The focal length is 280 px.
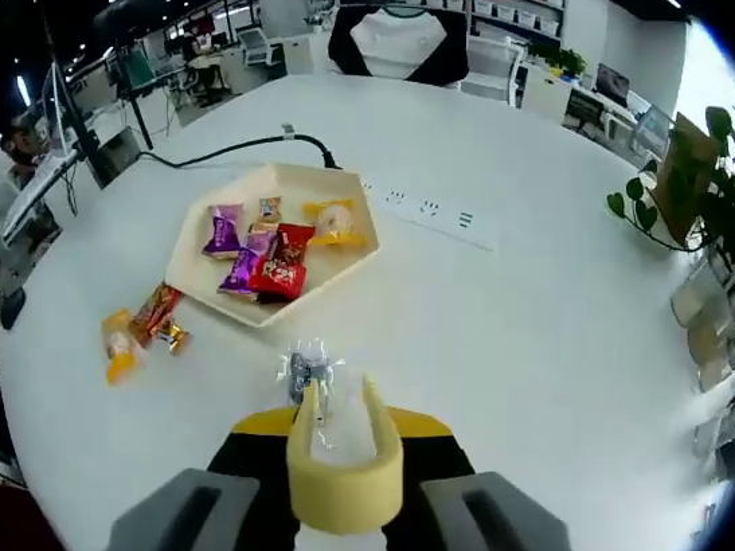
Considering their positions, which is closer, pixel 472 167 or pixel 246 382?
pixel 246 382

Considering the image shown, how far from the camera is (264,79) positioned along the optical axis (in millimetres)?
2880

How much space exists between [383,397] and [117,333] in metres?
0.26

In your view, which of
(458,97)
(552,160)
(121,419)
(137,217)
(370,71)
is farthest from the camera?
(370,71)

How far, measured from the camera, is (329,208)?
0.891 ft

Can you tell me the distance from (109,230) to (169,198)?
0.426 feet

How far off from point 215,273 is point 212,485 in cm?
23.5

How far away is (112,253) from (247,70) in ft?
12.53

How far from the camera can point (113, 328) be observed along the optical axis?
19.6 cm

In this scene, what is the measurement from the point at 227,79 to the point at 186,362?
14.130ft

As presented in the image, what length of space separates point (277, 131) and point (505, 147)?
0.42m

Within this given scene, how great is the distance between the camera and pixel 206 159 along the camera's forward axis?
0.38 m

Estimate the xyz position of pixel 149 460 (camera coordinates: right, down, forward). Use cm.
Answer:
(-17.1, 15.0, 13.9)

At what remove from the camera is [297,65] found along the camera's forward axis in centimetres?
245.4

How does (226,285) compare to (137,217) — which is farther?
(137,217)

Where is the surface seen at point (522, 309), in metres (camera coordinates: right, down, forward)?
(0.141, 0.030, 0.229)

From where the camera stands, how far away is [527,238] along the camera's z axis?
0.28m

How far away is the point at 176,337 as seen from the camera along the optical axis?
0.671 ft

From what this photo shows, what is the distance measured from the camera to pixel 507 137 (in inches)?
17.87

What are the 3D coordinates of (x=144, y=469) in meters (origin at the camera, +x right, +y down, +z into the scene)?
(-0.176, 0.159, 0.133)

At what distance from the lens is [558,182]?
36.6 cm

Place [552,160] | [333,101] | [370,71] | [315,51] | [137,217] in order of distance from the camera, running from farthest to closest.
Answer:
[315,51] → [370,71] → [333,101] → [552,160] → [137,217]

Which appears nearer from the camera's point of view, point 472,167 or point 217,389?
point 217,389
